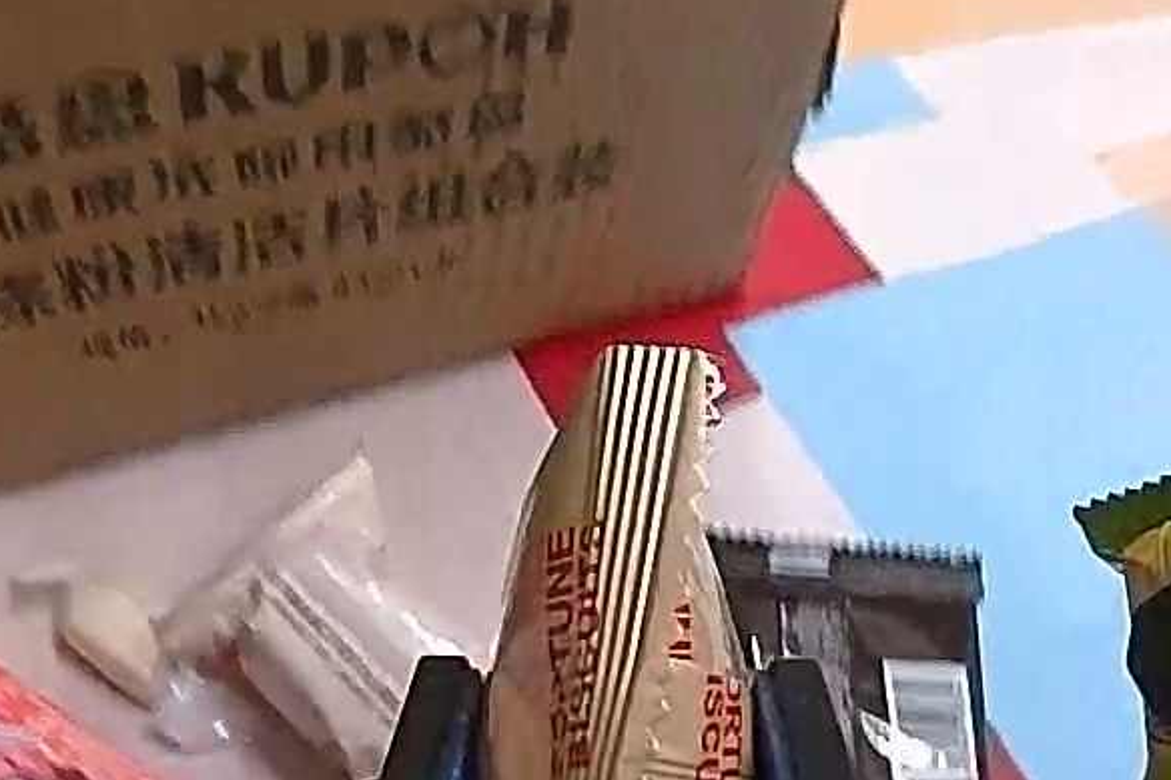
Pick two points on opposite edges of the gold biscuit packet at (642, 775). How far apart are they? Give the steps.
Actual span: about 2.4 cm
Edges: (478, 775), (748, 775)
Span in the image = 748 - 478 = 270 px
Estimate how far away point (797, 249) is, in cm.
30.5
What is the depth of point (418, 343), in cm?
24.8
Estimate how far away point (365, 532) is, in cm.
21.2
